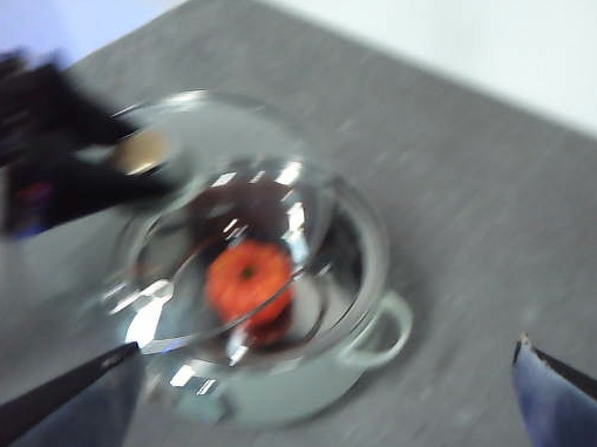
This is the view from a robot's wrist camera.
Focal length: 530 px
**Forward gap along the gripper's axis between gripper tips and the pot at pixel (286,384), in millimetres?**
233mm.

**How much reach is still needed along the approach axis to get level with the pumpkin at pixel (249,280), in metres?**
0.32m.

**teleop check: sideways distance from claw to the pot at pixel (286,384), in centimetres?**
Left by 3cm.

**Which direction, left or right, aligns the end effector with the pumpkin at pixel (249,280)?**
Left.

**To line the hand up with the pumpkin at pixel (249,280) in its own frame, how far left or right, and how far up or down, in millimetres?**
Left by 73mm; down by 124mm.

